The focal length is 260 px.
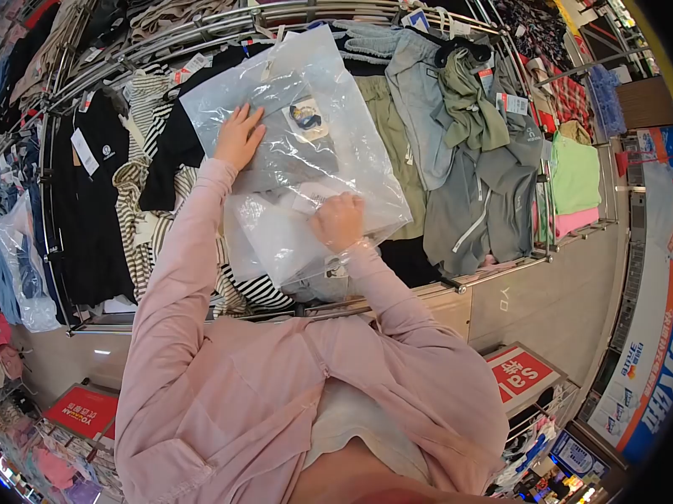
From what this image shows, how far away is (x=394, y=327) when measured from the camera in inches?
17.02

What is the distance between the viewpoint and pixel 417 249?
0.628 meters

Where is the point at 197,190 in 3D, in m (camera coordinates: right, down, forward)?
(-0.202, -0.089, 0.329)

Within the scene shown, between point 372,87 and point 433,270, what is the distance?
1.546 feet

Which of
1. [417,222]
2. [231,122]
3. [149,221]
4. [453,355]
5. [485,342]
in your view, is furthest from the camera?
[485,342]

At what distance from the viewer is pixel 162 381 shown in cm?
19.0

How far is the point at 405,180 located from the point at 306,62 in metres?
0.359

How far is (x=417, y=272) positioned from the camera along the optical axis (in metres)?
0.643

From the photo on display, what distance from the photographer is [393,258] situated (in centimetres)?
64.0

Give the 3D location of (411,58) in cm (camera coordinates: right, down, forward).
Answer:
(18.9, -45.1, 46.5)

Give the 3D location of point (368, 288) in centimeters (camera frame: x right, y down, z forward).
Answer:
(5.8, 6.7, 46.6)

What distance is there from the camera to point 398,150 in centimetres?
55.7

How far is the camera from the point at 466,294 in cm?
153.1

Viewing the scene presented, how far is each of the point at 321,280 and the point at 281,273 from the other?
115 millimetres

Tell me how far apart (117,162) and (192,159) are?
26.9 cm

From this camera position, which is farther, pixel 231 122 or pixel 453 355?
pixel 231 122

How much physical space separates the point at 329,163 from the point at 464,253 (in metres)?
0.429

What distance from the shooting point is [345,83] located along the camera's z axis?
1.372ft

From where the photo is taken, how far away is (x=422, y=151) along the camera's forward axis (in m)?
0.561

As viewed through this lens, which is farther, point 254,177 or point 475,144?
point 475,144

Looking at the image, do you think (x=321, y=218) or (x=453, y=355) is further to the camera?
(x=321, y=218)

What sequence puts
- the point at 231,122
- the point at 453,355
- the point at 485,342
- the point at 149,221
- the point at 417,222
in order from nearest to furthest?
1. the point at 453,355
2. the point at 231,122
3. the point at 149,221
4. the point at 417,222
5. the point at 485,342

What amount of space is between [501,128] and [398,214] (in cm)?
33.4
